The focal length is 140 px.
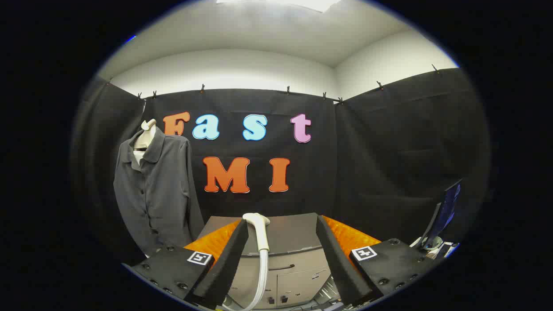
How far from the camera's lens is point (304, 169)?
1341 millimetres

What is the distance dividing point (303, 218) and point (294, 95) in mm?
1316

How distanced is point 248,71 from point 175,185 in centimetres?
165.1

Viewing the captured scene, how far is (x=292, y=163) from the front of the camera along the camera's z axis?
131.8 centimetres

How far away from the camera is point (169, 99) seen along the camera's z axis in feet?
3.32

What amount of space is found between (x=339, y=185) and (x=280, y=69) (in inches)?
70.39

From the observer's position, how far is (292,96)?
4.514 ft

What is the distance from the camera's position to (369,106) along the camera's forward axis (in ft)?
3.50

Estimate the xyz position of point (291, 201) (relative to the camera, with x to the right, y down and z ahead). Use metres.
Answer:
(0.137, 0.494, 1.289)

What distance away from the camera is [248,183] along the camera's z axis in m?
1.19

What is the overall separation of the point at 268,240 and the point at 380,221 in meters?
1.02

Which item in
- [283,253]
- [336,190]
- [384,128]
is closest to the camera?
[283,253]

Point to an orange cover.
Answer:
[348,236]

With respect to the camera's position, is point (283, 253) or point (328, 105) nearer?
point (283, 253)

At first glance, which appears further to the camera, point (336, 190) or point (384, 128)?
point (336, 190)

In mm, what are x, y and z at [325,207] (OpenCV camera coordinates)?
(519, 628, 1360)

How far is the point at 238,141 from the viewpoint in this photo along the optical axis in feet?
3.90

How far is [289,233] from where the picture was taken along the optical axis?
0.52 meters
